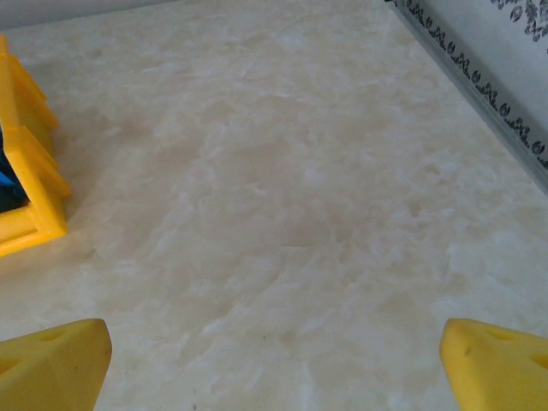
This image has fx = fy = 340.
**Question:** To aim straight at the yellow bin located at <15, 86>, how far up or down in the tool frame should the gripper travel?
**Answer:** up by 4.5 cm

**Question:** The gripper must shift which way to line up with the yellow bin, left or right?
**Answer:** left

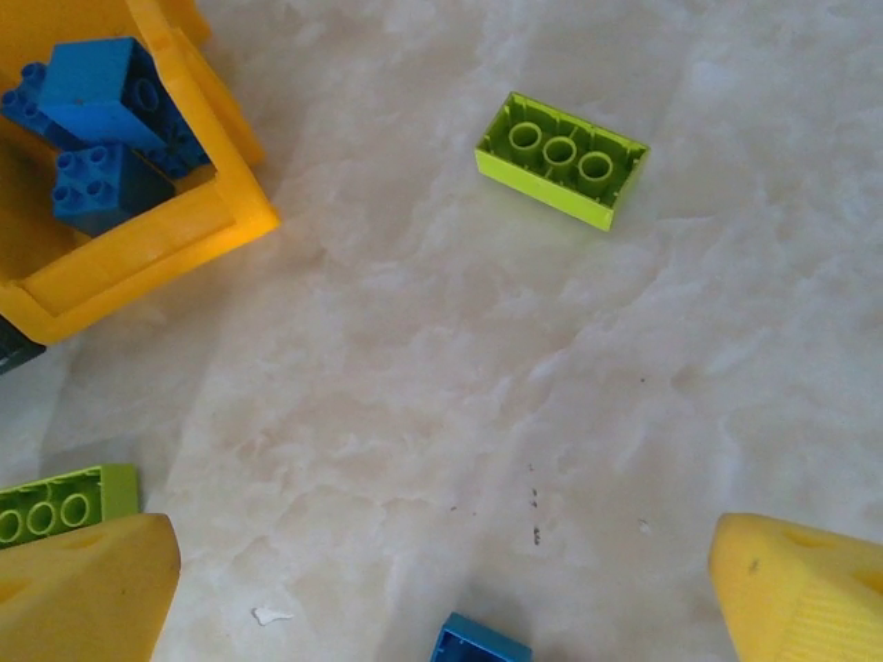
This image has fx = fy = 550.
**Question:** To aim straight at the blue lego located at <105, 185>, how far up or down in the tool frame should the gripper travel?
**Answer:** up by 3.1 cm

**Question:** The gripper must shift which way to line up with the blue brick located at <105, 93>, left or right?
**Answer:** left

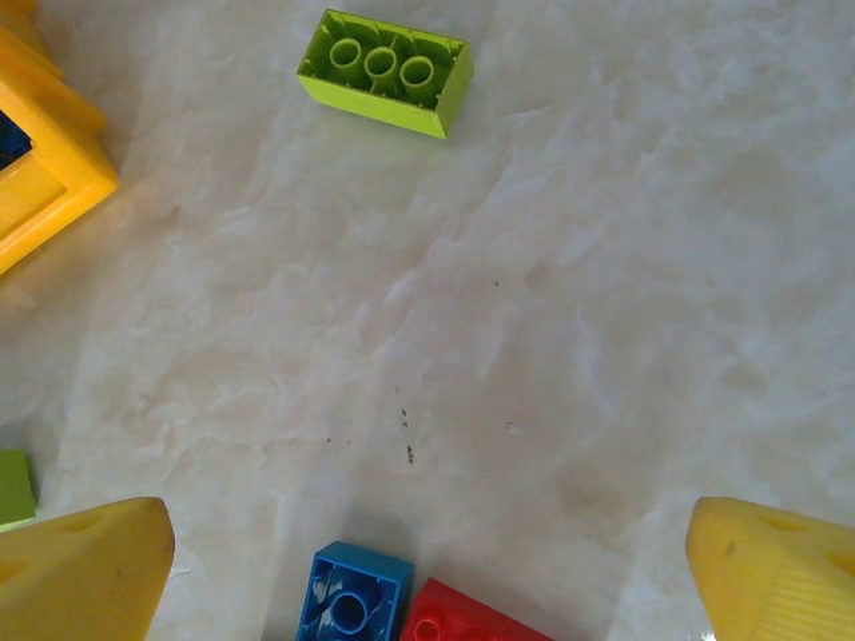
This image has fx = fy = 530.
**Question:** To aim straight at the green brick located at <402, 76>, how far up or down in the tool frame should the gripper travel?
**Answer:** up by 7.1 cm

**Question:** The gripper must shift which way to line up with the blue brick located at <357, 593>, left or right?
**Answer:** left

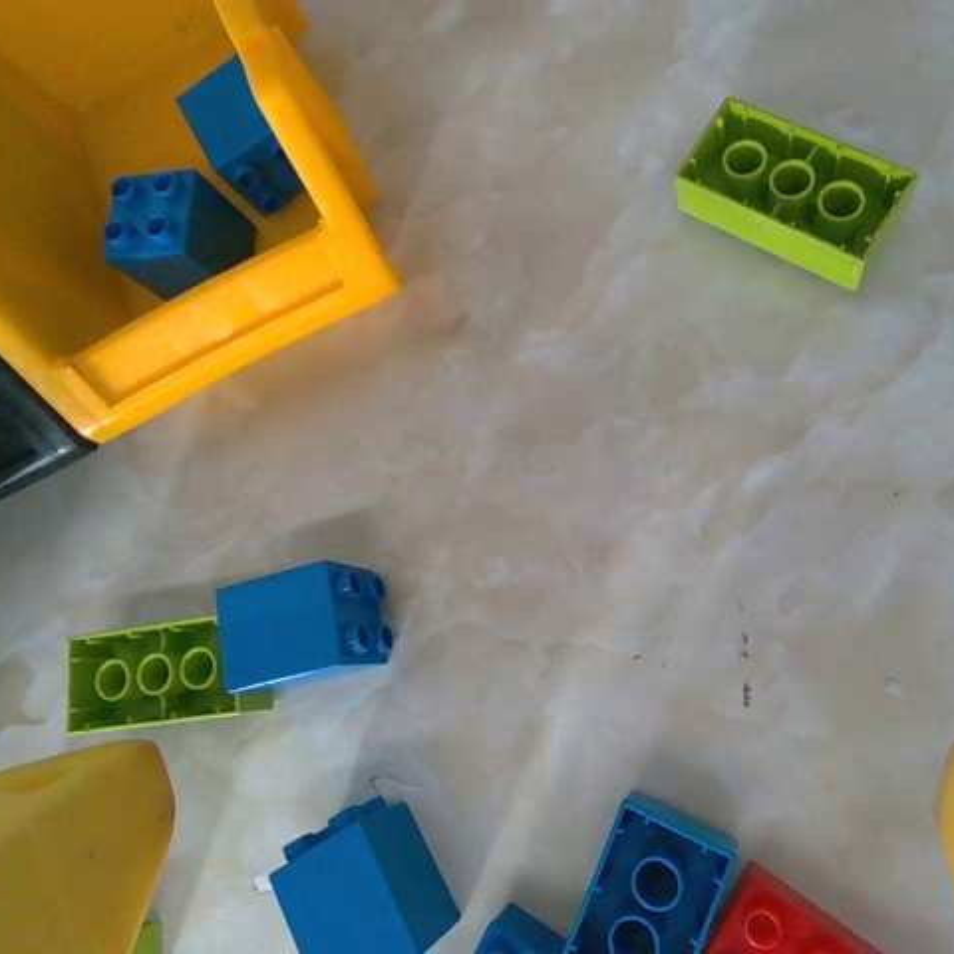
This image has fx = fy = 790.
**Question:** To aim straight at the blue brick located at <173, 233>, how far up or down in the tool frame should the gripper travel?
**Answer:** up by 3.6 cm

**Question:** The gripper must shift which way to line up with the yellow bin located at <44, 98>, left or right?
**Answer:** left

